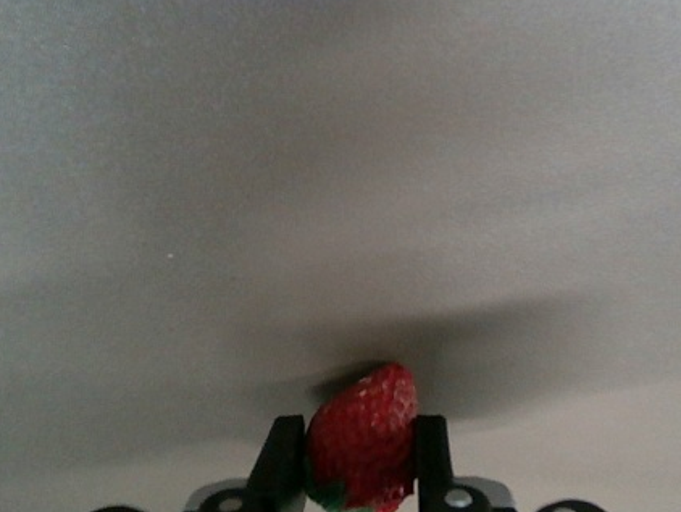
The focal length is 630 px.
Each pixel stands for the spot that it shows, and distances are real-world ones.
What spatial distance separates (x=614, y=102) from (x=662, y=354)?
0.07 metres

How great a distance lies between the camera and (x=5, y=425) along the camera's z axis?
0.18 metres

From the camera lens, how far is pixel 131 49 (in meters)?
0.12

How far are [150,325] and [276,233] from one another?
0.04m

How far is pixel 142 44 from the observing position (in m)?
0.12

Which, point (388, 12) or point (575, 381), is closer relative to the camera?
point (388, 12)

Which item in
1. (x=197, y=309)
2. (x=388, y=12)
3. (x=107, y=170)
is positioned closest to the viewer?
(x=388, y=12)

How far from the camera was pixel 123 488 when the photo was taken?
0.19m

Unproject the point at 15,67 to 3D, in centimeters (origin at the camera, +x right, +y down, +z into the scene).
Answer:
(-6.1, -3.6, 12.1)

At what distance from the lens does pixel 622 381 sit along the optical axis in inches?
6.35

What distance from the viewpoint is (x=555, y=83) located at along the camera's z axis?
0.12 meters

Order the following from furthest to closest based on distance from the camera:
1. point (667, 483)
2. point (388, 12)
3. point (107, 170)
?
point (667, 483), point (107, 170), point (388, 12)

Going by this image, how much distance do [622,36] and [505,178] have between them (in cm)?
3.6

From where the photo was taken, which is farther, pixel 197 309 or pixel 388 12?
pixel 197 309

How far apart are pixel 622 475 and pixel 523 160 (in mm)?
112

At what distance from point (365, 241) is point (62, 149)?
6.5cm

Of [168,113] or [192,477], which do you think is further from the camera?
[192,477]

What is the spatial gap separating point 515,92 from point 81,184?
91 mm

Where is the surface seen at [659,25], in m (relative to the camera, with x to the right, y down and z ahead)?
(0.060, -0.043, 0.110)

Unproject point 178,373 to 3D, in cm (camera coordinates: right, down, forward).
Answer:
(-4.1, 3.0, 16.4)

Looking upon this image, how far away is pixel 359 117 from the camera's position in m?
0.12

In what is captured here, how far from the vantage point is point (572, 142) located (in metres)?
0.12

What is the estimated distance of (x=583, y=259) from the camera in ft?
0.46
